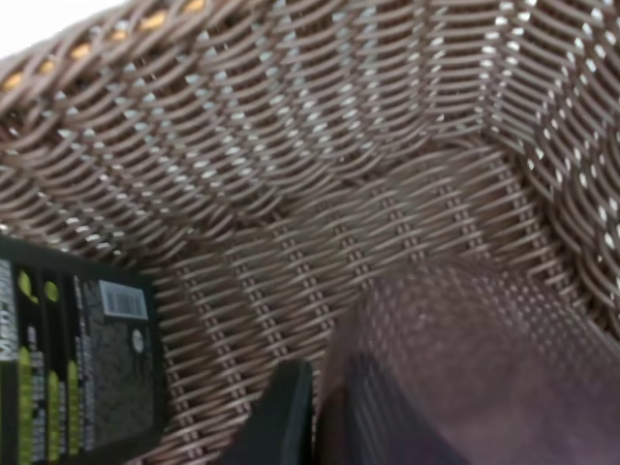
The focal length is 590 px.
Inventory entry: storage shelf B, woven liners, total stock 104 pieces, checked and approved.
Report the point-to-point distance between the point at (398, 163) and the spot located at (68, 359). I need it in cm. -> 13.2 cm.
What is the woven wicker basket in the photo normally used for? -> It is normally used for storing or carrying items.
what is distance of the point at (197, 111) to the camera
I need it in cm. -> 17.8 cm.
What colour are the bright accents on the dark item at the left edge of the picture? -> The bright accents are yellow-green.
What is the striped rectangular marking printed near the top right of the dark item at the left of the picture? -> Barcode
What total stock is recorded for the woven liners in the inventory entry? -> 104 pieces
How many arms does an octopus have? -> An octopus has eight arms.
